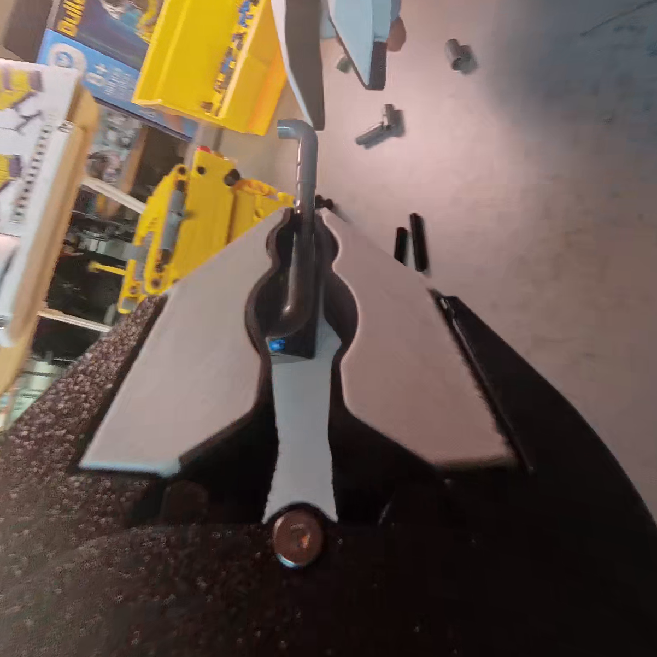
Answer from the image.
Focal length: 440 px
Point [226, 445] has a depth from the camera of 70 mm.
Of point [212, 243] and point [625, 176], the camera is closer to point [625, 176].
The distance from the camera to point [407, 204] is 226 mm.
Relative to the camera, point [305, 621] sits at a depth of 51 mm.
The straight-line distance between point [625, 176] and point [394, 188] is 115 mm.
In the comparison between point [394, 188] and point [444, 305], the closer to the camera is point [444, 305].
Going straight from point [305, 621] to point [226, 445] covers 26 mm.
